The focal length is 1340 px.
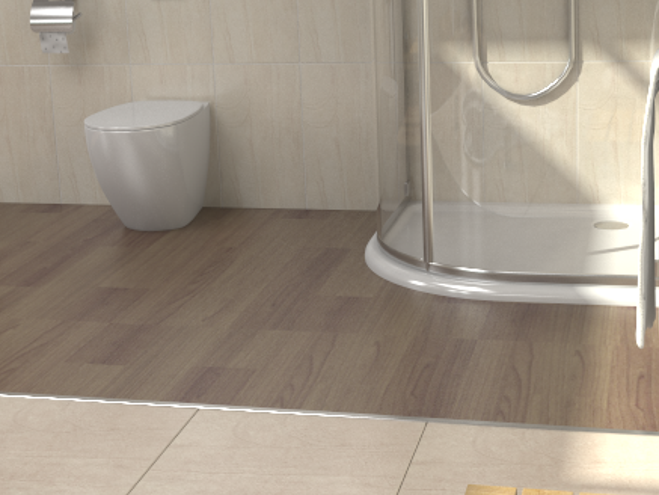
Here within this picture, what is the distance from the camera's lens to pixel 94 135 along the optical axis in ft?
13.6

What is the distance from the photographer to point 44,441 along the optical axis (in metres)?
2.79

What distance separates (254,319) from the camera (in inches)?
137

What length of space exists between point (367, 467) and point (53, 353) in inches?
40.3

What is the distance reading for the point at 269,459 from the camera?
8.74 feet

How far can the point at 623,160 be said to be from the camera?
3.39m

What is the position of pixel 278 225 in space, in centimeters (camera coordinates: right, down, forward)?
(-17, -7, 438)

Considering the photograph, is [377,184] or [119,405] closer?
[119,405]

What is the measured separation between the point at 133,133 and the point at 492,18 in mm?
1263

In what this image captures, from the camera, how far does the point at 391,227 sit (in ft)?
12.4

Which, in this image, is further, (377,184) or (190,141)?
(190,141)

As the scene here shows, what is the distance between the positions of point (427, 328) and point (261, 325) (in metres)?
0.42

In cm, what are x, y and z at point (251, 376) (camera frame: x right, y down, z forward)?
(-18, 30, 310)

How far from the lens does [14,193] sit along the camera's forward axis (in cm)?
481

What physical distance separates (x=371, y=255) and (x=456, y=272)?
13.9 inches

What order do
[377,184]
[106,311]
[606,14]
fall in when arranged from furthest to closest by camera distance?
[377,184], [106,311], [606,14]

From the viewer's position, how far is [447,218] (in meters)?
3.59

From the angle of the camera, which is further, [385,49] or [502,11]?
[385,49]

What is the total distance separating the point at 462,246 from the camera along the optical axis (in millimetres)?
3583

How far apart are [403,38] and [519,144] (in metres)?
0.43

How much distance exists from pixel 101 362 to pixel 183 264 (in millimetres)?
806

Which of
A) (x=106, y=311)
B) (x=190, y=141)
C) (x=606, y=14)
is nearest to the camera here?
(x=606, y=14)

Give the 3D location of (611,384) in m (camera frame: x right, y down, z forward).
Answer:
(0.62, 0.30, 2.97)
